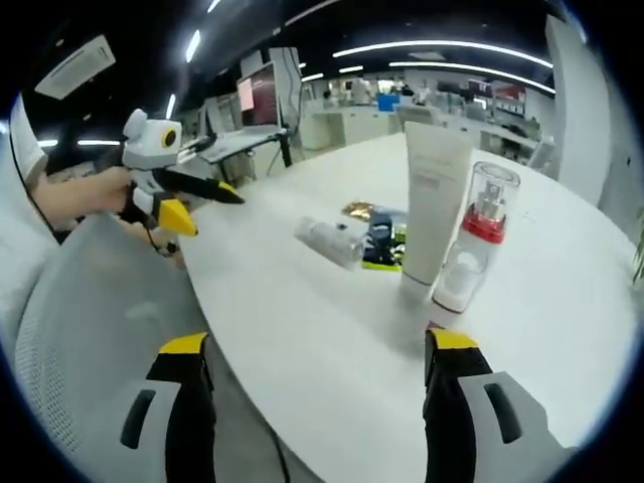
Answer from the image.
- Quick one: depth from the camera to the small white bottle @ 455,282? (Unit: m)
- 0.118 metres
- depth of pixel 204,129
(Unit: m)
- 1.257 metres
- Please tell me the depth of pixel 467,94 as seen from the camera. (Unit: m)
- 2.951 metres
